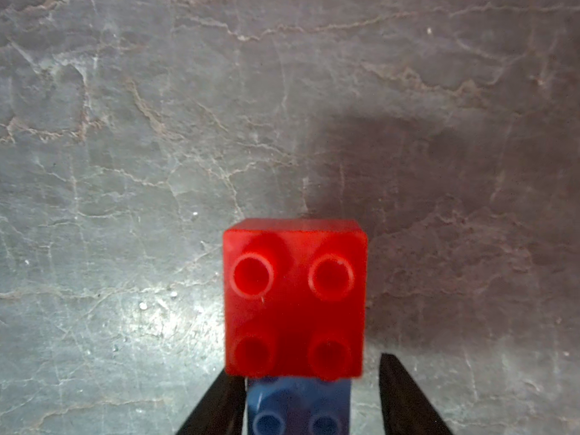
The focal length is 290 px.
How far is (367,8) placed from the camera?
0.357 ft

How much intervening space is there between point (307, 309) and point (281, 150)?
71mm

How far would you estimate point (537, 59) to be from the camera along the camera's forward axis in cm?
10.5

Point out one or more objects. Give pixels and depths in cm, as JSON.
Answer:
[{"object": "longer blue rectangle", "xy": [299, 408], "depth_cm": 8.5}]

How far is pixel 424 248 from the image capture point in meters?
0.118

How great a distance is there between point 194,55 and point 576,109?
15.3cm

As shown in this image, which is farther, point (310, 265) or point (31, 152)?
point (31, 152)

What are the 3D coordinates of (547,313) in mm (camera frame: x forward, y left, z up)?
(116, -110, -38)

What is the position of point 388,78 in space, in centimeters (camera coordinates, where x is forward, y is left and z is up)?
(11.1, -3.9, 5.1)

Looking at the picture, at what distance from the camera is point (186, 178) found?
124 millimetres

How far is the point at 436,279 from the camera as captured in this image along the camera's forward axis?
11.9 cm

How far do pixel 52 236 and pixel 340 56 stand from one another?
141 millimetres

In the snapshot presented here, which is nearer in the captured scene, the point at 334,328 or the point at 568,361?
the point at 334,328

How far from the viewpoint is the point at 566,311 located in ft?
0.377

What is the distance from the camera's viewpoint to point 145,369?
13.6 centimetres

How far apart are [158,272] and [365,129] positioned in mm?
104

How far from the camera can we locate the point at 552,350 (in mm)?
117

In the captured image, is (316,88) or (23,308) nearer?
(316,88)
